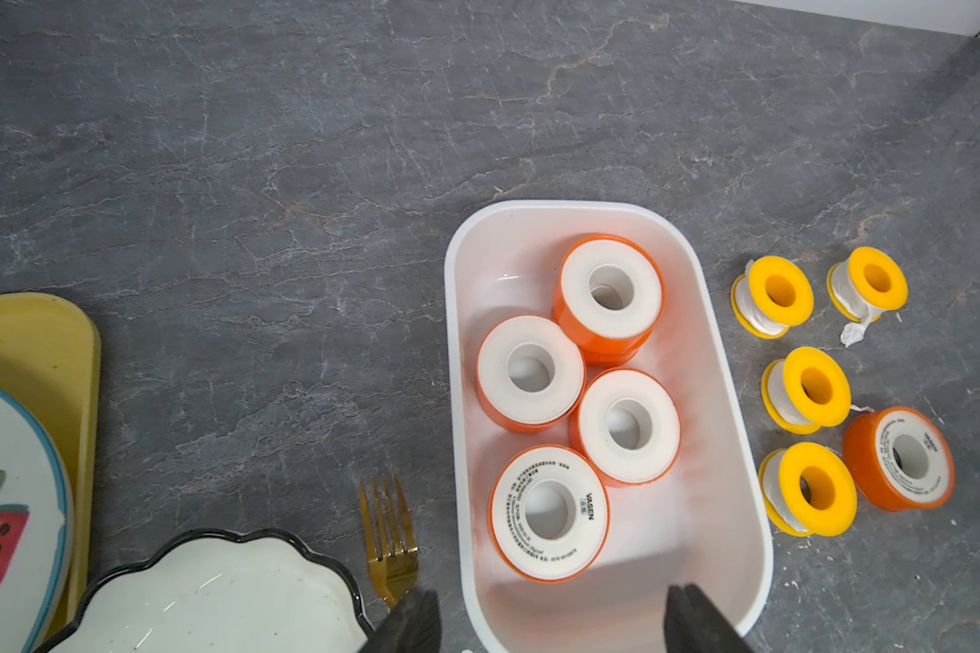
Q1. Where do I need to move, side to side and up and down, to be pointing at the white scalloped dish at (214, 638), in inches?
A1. Move 6.6 in left and 5.0 in down to align with the white scalloped dish at (214, 638).

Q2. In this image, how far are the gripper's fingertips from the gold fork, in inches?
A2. Roughly 7.5 in.

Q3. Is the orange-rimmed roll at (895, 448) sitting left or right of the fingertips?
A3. Right, as far as I can tell.

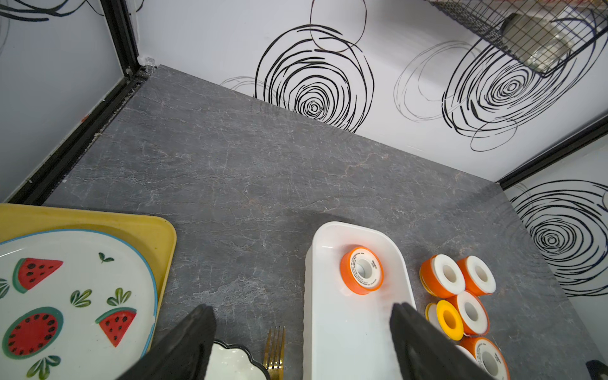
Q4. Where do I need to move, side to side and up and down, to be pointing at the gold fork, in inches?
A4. Move 1.4 in left and 8.2 in down to align with the gold fork.

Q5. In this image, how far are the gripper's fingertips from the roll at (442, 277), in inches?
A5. Roughly 15.7 in.

